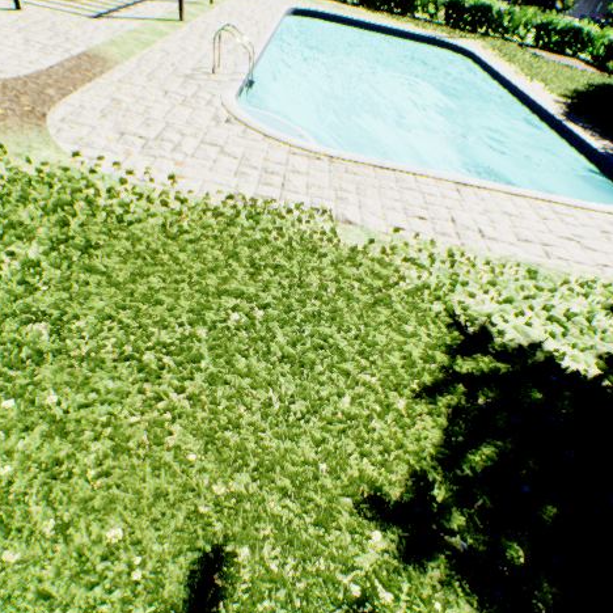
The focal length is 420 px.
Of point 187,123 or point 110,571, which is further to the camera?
point 187,123

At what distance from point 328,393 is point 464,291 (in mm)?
2640

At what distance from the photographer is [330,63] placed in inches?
970

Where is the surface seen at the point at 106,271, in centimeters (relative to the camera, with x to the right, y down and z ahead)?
(-204, -35, 426)

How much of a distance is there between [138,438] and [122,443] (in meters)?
0.11

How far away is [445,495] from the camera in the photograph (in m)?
3.09

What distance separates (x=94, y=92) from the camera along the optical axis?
808cm

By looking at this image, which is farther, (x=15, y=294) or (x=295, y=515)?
(x=15, y=294)

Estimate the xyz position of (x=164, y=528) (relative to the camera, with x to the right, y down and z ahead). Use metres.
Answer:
(-0.89, 1.39, 2.54)

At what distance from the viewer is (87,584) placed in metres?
2.27

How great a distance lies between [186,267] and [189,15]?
15.3m

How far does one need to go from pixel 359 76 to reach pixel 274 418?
26.1 m

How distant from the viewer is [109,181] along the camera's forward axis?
5718mm

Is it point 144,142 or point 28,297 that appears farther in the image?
point 144,142

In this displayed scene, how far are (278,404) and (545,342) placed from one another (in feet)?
10.8

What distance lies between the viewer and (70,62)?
915 centimetres

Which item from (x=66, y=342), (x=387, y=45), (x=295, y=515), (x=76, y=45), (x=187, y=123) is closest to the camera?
(x=295, y=515)

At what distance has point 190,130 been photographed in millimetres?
7571

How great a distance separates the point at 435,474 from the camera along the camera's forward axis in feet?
10.5

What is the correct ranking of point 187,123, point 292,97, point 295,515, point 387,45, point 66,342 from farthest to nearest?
point 387,45 → point 292,97 → point 187,123 → point 66,342 → point 295,515

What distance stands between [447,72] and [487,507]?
26269 millimetres

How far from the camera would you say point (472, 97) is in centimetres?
2140

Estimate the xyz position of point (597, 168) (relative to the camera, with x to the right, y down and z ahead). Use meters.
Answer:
(7.97, -3.76, 11.78)
